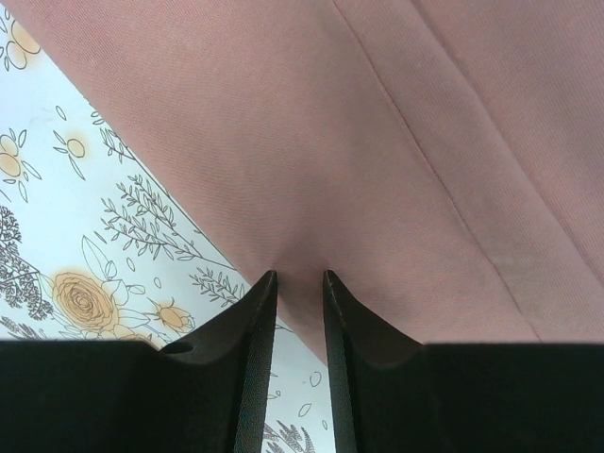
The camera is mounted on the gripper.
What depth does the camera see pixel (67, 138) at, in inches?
About 6.1 in.
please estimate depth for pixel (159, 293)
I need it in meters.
It's roughly 0.182 m from the lens.
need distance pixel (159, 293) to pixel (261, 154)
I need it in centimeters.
Roughly 9.5 cm in a straight line.
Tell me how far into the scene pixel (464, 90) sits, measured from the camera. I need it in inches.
The camera is 4.4 in from pixel (464, 90).
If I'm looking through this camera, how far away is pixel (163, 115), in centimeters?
It's roughly 13.5 cm from the lens.
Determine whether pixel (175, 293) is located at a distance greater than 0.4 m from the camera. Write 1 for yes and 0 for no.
0
